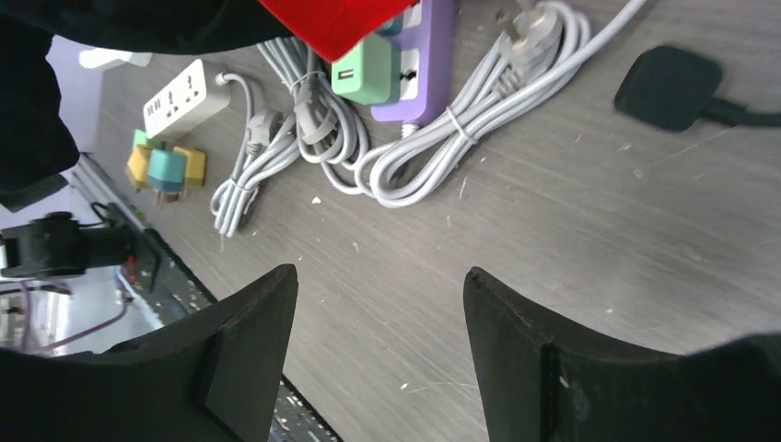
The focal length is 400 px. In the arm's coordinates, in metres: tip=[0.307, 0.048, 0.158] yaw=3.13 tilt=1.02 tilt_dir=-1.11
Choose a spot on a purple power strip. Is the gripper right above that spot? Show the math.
Purple power strip: at (424, 40)
Going straight down, the gripper lands at: (509, 250)
Gap right in the picture: about -0.047 m
Gap up in the picture: about 0.140 m
Picture right, in the arm's axes = (cos(yaw), sin(yaw)) = (cos(3.13), sin(3.13)) = (-1.000, 0.012)
Picture up, in the arm's axes = (-sin(yaw), cos(yaw)) = (-0.012, -1.000)
Move = gap right * picture right + gap up * picture up = -0.047 * (-1.000, 0.012) + 0.140 * (-0.012, -1.000) = (0.045, -0.141) m
Goal = tip + move = (0.307, 0.048) + (0.045, -0.141) = (0.352, -0.093) m
Distance to move = sqrt(0.045^2 + (-0.141)^2) = 0.148 m
Lined up (within 0.02 m)? 0.148 >= 0.02, so no
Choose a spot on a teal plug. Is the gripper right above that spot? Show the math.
Teal plug: at (167, 161)
Going straight down, the gripper lands at: (509, 250)
Gap right in the picture: about -0.385 m
Gap up in the picture: about 0.089 m
Picture right, in the arm's axes = (cos(yaw), sin(yaw)) = (cos(3.13), sin(3.13)) = (-1.000, 0.012)
Picture up, in the arm's axes = (-sin(yaw), cos(yaw)) = (-0.012, -1.000)
Move = gap right * picture right + gap up * picture up = -0.385 * (-1.000, 0.012) + 0.089 * (-0.012, -1.000) = (0.384, -0.094) m
Goal = tip + move = (0.307, 0.048) + (0.384, -0.094) = (0.691, -0.046) m
Distance to move = sqrt(0.384^2 + (-0.094)^2) = 0.395 m
Lined up (within 0.02 m)? 0.395 >= 0.02, so no
